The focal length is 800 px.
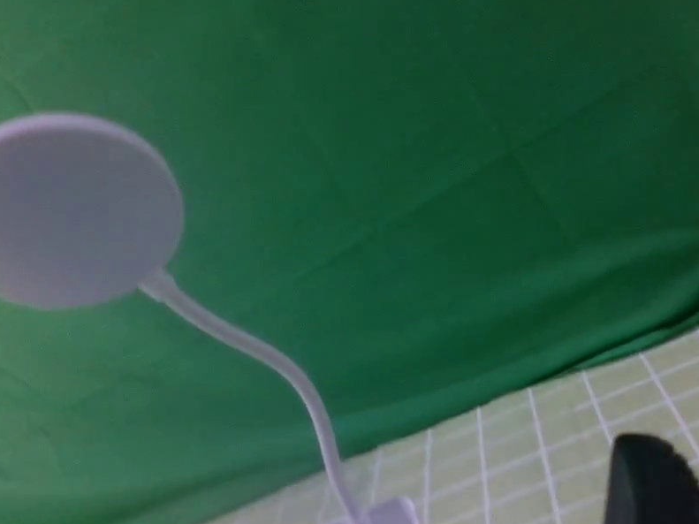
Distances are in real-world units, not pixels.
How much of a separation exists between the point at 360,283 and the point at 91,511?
338 mm

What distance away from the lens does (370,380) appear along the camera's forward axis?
26.70 inches

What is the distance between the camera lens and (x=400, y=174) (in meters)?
0.625

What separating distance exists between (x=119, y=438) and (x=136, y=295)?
0.483ft

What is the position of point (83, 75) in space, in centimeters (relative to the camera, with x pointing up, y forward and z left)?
(14.0, 62.4, 19.9)

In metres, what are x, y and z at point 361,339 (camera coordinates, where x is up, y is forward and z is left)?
(-0.065, 0.668, -0.010)

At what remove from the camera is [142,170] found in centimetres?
35.8

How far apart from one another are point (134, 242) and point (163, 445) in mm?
415

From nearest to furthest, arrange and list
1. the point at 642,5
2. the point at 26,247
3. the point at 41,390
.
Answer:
the point at 26,247 < the point at 642,5 < the point at 41,390

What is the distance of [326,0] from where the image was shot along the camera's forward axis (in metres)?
0.587

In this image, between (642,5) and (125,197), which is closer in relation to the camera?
(125,197)

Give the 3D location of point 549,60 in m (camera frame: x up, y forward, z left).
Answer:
(0.150, 0.591, -0.149)

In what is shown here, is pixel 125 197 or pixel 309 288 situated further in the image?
pixel 309 288

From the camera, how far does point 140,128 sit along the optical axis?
631mm

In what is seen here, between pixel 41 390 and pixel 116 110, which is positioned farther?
pixel 41 390

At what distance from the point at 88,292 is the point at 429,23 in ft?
1.116

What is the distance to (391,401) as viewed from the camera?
686 mm

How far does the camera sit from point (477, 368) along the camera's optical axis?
26.57 inches

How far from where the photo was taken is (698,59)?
587mm

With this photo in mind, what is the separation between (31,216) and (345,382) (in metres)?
0.374

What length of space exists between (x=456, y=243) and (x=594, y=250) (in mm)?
111

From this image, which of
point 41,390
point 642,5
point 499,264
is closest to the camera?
point 642,5

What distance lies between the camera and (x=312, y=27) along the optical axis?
0.595 m
